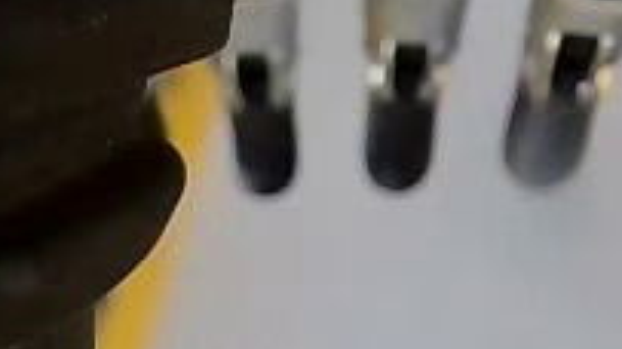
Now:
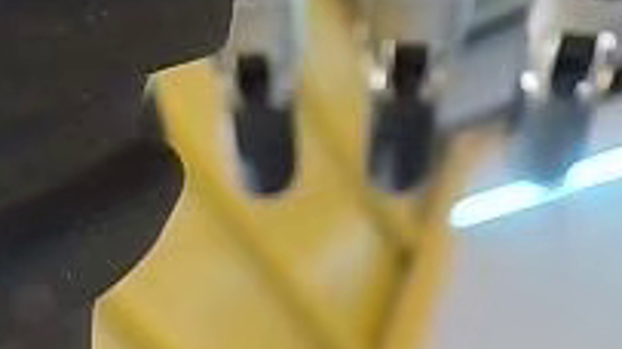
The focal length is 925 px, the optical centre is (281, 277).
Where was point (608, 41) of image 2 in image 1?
on the gripper
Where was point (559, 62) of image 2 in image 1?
on the gripper
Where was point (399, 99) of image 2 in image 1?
on the gripper
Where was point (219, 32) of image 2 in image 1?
on the gripper
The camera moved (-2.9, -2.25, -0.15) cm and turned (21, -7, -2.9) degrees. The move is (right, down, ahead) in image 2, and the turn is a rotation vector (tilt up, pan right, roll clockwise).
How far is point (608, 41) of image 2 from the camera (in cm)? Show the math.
In image 1: it moves with the camera, so can't triangulate
Depth by eye ≈ 16.7 cm
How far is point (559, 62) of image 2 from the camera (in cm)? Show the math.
In image 1: it moves with the camera, so can't triangulate
Depth by eye ≈ 17.5 cm
